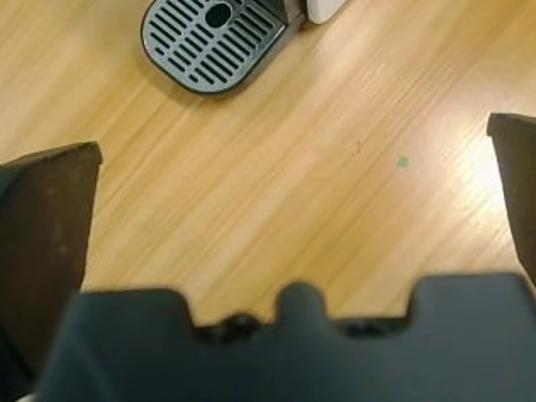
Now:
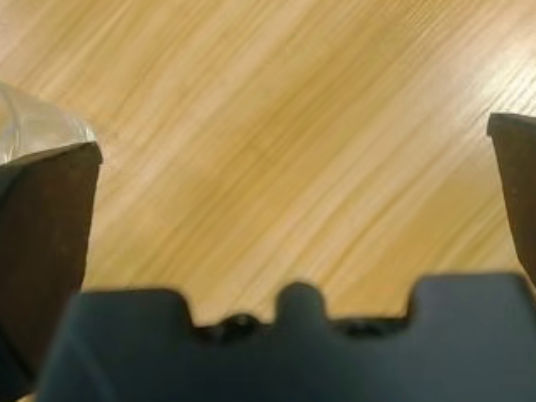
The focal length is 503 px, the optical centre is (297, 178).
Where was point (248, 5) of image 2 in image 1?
[206, 225]
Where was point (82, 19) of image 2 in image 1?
hidden
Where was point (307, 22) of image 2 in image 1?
[260, 240]
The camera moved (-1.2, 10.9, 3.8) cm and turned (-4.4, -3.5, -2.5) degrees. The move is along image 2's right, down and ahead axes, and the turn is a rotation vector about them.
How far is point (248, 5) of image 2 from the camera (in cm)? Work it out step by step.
Match in image 1: (206, 225)
Lens distortion: small
Corrected for the turn = (206, 225) rotated by (4.4, 3.5, 2.5) degrees = (237, 183)
Disparity in y = 183 − 5 = 178 px
Pixels from centre = 183 − 178 = 5 px
Depth = (focal length × move down − pixels from centre × move ahead) ÷ disparity = (503 × 10.9 − 5 × 3.8) ÷ 178 = (5482.7 − 19) ÷ 178 = 5463.7 ÷ 178 = 30.7 cm
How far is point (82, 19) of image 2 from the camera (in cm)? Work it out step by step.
Match in image 1: hidden, so can't triangulate
Estimated depth ≈ 32.4 cm
